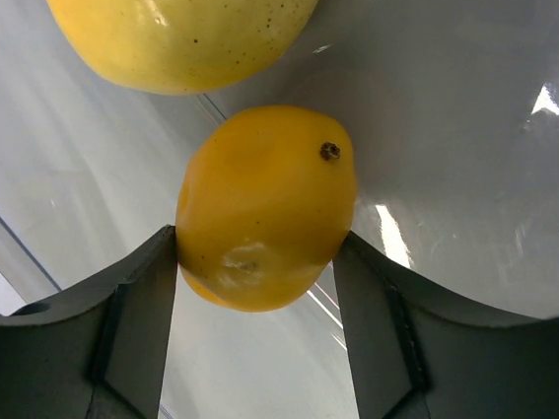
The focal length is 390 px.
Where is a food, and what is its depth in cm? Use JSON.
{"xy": [264, 209], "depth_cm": 10.7}
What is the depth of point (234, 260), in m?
0.113
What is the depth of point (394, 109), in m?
0.143
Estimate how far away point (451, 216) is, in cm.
14.9
